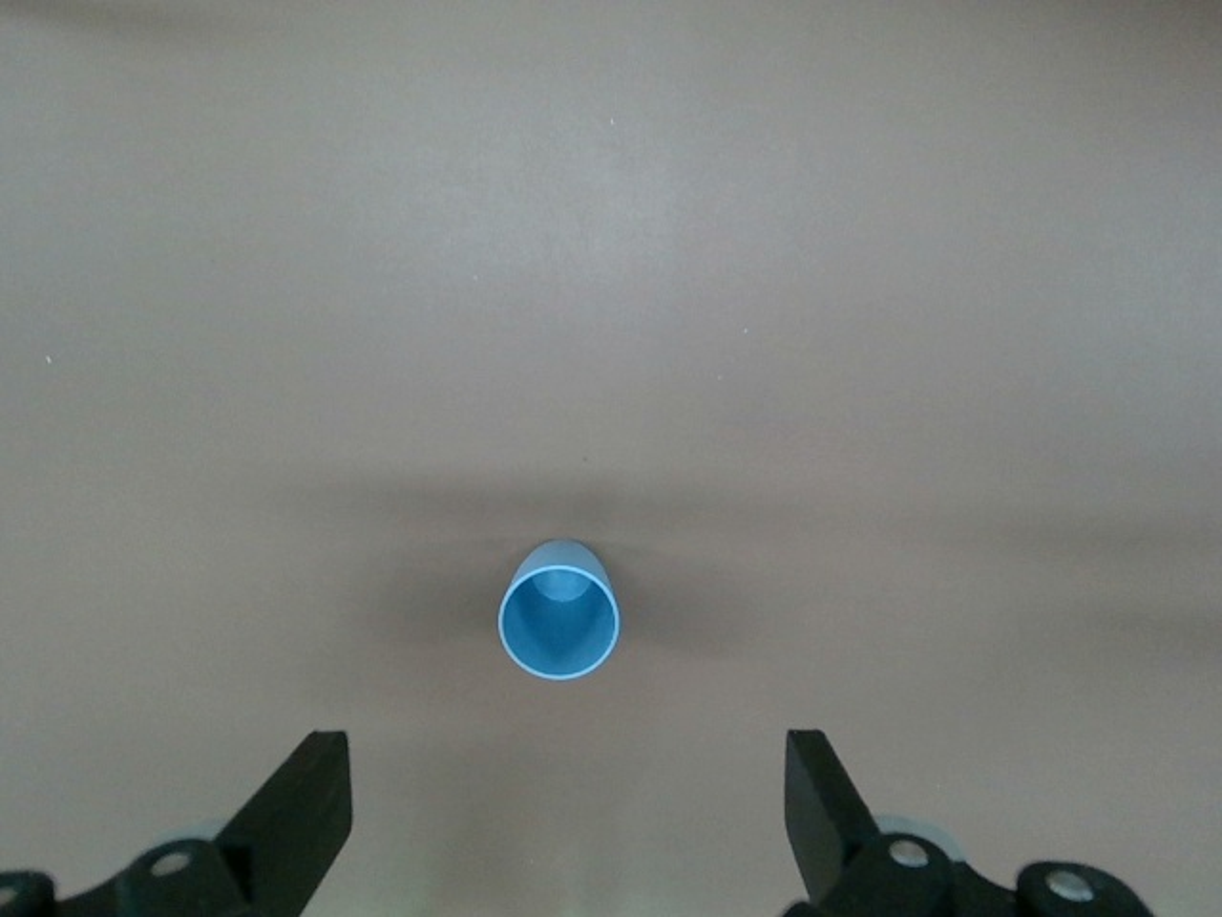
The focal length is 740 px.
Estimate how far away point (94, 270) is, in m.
0.511
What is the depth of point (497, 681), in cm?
59.6
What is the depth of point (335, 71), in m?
0.493
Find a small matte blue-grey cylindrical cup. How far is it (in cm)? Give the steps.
Location: (558, 606)
Edge pixels: (559, 541), (559, 679)
Size in the image = 679 − 541 = 138 px
True size ≈ 9.7 cm
Depth = focal length × true size ÷ size in the image = 740 × 9.7 ÷ 138 = 52.0 cm
